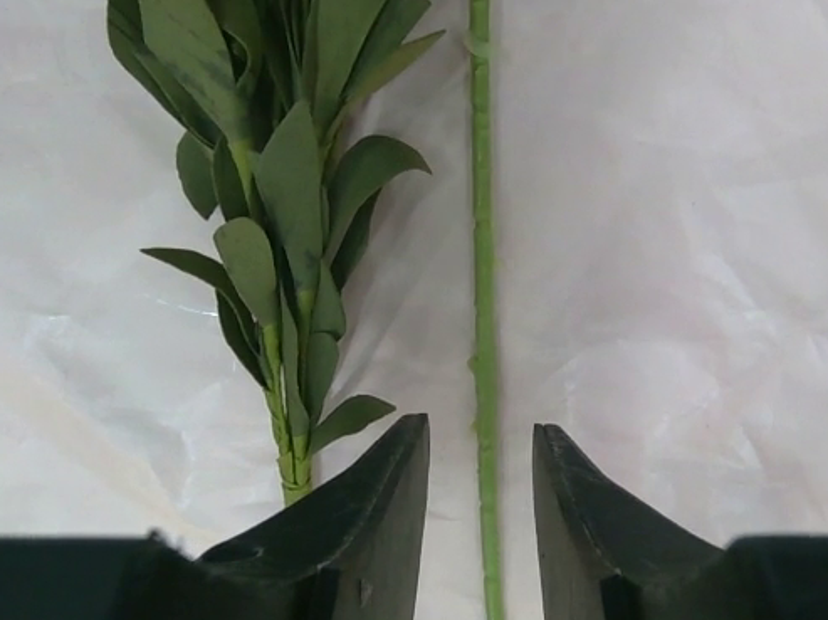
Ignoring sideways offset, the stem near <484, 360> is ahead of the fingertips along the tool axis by 3 cm.
